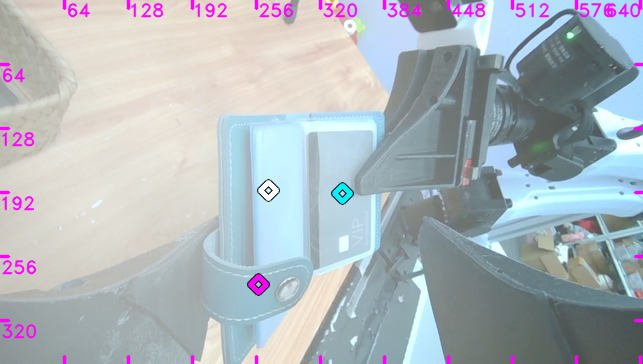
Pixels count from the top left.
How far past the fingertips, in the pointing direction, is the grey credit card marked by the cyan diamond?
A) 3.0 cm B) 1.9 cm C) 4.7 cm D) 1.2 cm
C
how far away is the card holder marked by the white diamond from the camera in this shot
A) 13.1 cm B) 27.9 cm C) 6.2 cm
A
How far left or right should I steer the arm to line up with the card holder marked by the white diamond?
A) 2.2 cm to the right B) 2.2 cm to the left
B
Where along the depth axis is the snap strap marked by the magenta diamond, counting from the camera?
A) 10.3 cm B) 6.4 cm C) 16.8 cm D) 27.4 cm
A
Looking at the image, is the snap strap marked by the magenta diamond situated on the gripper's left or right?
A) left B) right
A
